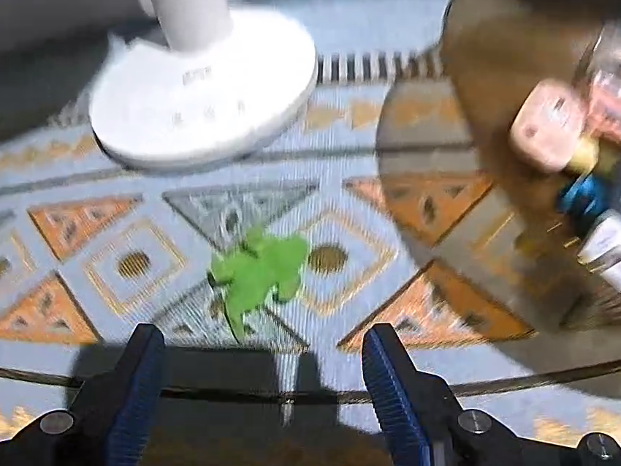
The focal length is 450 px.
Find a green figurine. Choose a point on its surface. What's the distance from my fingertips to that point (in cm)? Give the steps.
Where the fingertips would meet: at (263, 342), depth ≈ 12.9 cm
Green figurine: at (264, 262), depth ≈ 20.3 cm
Forward = object depth - fingertip depth = 20.3 - 12.9 = 7.4 cm
Right of the fingertips ≈ 0.1 cm
Down from the fingertips ≈ -1.6 cm
Straight-line distance = sqrt(forward^2 + right^2 + down^2) = sqrt(7.4^2 + 0.1^2 + (-1.6)^2) = 7.6 cm
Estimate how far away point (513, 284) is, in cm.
17.6
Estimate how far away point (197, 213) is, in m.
0.24
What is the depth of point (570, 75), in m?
0.22
